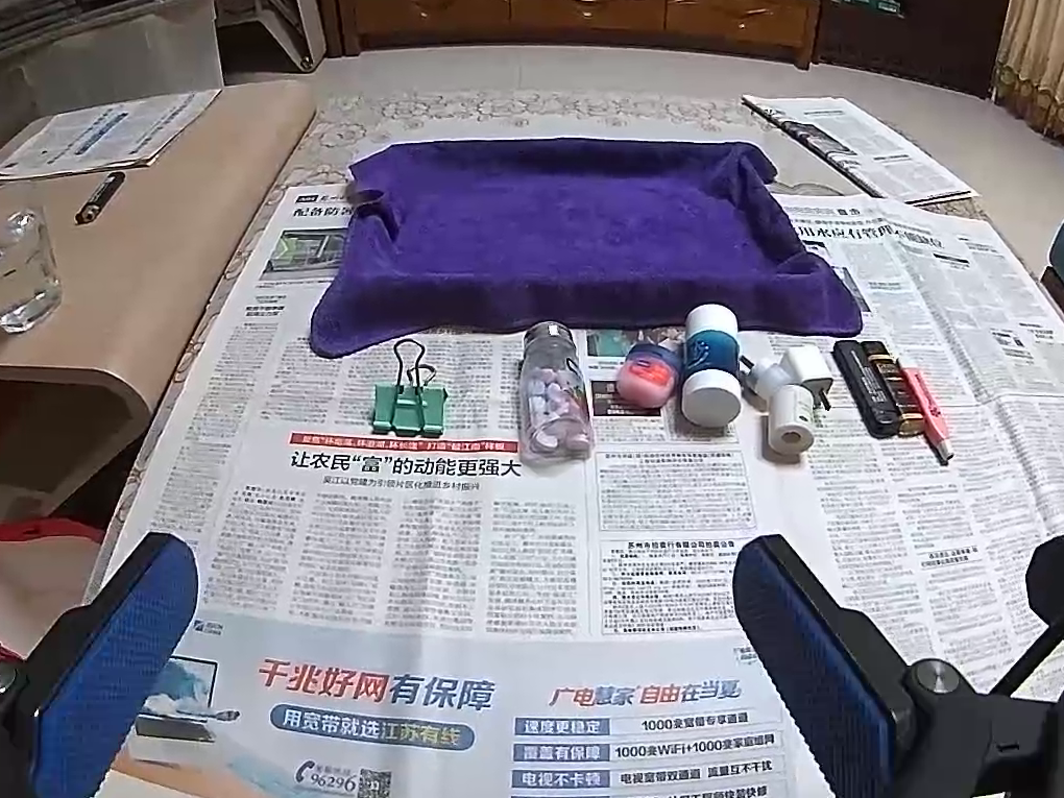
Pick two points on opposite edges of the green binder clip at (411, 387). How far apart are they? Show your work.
Physical size ≈ 4.2 cm
Opposite edges: (378, 384), (445, 391)
Size in pixels = √((445 − 378)² + (391 − 384)²) = 67 px
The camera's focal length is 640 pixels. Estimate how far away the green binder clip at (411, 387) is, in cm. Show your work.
Distance from the camera = focal length × physical size / size in pixels = 640 × 4.2 / 67 = 40.1 cm
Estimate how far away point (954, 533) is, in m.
0.29
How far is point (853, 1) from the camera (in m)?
1.87
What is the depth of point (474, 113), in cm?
69.9
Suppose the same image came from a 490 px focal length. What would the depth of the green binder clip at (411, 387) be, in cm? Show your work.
Distance from the camera = focal length × physical size / size in pixels = 490 × 4.2 / 67 = 30.7 cm
